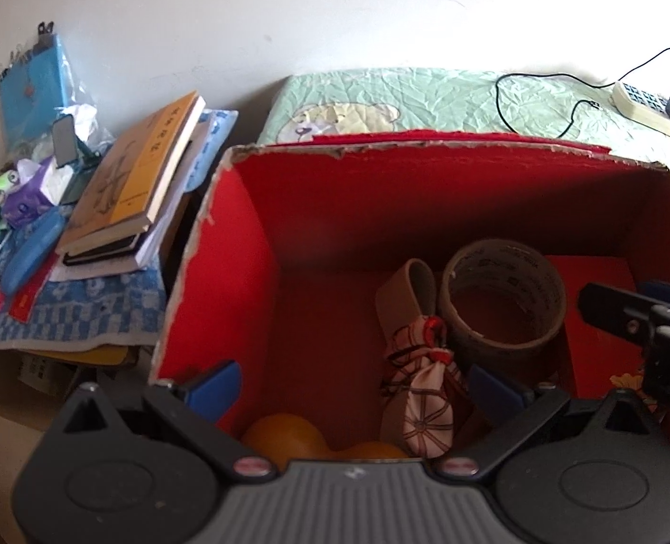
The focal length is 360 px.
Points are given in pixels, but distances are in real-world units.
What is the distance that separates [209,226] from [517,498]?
0.17m

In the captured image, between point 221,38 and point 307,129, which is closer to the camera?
point 307,129

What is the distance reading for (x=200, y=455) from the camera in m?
0.07

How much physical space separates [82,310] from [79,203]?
177 millimetres

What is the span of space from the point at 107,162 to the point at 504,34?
664 mm

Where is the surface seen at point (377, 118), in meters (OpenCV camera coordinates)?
(0.053, -0.198, 0.425)

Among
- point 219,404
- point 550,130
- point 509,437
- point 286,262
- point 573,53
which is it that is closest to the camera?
point 509,437

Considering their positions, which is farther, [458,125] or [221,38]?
[221,38]

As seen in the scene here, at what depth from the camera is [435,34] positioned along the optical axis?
458mm

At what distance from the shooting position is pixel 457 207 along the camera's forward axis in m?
0.22

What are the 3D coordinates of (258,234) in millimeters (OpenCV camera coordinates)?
(-54, -27, 246)

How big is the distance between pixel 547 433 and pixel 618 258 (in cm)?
23.0

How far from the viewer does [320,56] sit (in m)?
0.51

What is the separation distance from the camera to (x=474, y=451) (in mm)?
62

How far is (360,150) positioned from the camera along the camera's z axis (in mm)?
188

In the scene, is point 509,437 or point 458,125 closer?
point 509,437

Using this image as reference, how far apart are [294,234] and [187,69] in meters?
0.49

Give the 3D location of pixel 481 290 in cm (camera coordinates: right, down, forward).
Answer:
(11.6, 1.4, 26.4)

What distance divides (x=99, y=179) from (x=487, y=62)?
0.64 m

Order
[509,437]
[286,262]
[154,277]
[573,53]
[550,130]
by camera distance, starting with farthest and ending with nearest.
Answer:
1. [573,53]
2. [550,130]
3. [154,277]
4. [286,262]
5. [509,437]

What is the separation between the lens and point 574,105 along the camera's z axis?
0.40 m

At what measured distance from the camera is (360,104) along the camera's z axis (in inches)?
17.73

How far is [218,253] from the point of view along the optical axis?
7.20 inches
